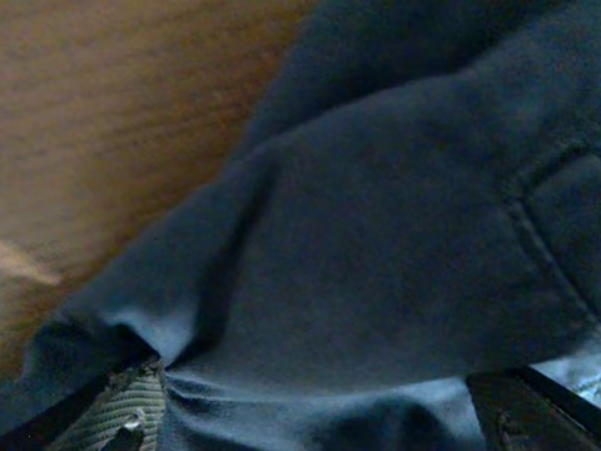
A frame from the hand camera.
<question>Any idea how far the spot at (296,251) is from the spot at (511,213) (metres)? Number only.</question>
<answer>0.047</answer>
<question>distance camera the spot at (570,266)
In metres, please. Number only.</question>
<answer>0.084</answer>
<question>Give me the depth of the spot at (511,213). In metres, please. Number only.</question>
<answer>0.084</answer>
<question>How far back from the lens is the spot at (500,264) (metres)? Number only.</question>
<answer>0.085</answer>
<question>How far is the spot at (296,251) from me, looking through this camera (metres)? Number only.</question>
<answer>0.089</answer>
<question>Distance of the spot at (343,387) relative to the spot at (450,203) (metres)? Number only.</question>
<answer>0.048</answer>
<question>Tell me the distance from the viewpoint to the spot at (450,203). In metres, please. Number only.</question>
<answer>0.085</answer>
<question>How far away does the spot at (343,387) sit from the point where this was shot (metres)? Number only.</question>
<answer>0.094</answer>
